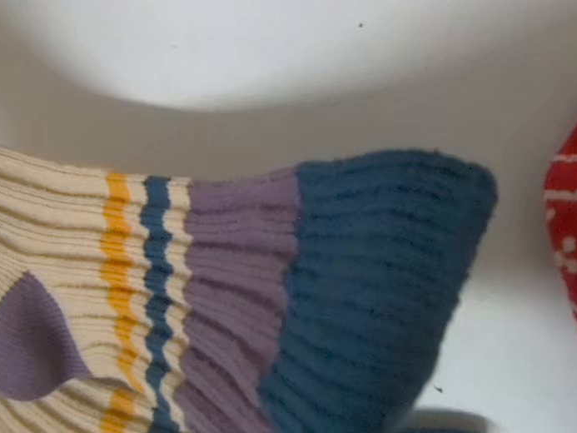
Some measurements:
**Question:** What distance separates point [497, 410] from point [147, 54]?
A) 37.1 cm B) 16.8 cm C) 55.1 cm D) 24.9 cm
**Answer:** B

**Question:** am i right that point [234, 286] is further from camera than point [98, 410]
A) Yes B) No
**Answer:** B

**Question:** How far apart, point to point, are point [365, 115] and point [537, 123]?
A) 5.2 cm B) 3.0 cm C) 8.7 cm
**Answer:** A

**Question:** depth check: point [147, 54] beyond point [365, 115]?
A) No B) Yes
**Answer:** B

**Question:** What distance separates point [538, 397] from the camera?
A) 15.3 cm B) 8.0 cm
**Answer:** A

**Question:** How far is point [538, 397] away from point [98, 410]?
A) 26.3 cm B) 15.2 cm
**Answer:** B

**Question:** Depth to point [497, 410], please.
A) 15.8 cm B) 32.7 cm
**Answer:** A

